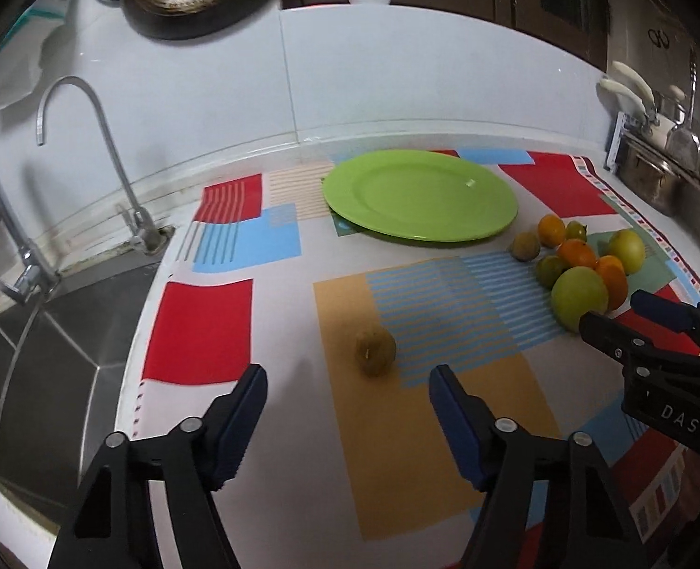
Input: What's the depth of the spot at (218, 119) in this frame?
Output: 0.313 m
Input: Which sits closer to the camera, the spot at (331, 222) or the spot at (218, 457), in this frame?
Output: the spot at (218, 457)
Input: Work out how far the spot at (530, 355) is from the camera's viewpoint.
Output: 0.161 m
Input: Distance from camera to the spot at (233, 107): does it exceed 0.5 m? True or false?
Output: false
Input: Camera distance of the spot at (448, 376)?
Output: 0.098 m
Input: Depth to the spot at (471, 327), please.
Output: 0.182 m
